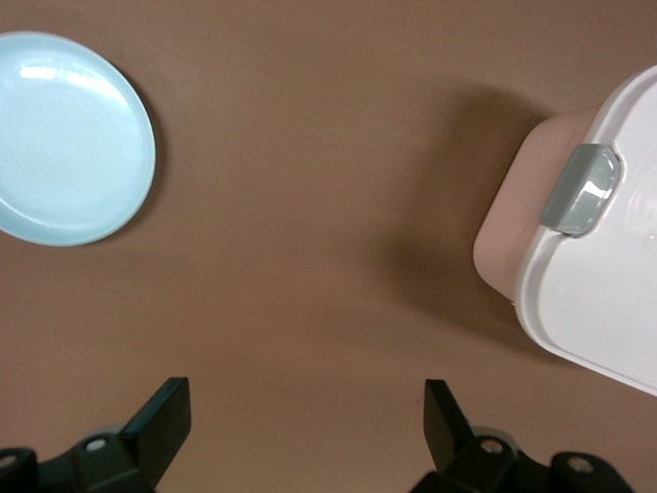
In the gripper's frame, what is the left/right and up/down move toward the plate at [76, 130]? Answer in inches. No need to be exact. left: 9; up: 6
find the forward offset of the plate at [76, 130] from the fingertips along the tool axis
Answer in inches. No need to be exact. 9
